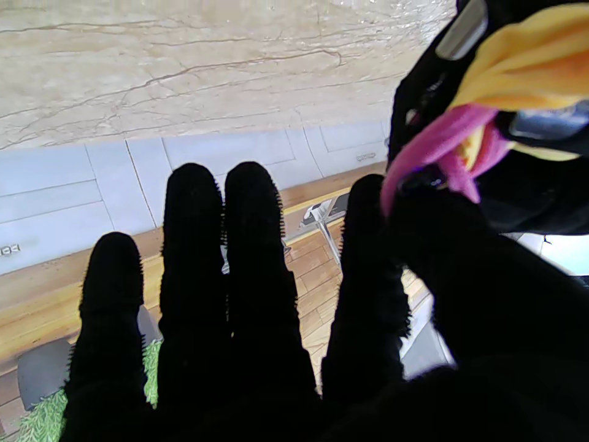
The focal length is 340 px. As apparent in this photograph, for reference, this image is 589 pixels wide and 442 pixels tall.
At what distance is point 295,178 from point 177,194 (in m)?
0.519

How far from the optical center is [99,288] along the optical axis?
0.331 ft

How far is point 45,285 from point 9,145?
0.143m

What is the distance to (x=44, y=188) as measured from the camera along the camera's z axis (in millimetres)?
334

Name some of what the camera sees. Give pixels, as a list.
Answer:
- pink band [437,153]

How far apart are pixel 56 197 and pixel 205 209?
0.339m

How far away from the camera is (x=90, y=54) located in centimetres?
19.4

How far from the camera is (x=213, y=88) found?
1.025 ft

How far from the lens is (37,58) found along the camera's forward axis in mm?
181

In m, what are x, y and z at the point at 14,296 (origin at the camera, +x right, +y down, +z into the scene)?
(-0.277, 0.075, 0.301)

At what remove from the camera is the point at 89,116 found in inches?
11.24

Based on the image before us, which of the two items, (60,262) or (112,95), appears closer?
(112,95)

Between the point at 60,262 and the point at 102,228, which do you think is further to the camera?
the point at 102,228

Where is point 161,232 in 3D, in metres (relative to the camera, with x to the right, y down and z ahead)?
(-0.173, 0.015, 0.418)

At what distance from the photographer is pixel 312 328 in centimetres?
52.3

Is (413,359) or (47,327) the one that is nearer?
(47,327)

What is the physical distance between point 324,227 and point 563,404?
57.0 cm

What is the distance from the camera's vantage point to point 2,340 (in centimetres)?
28.9
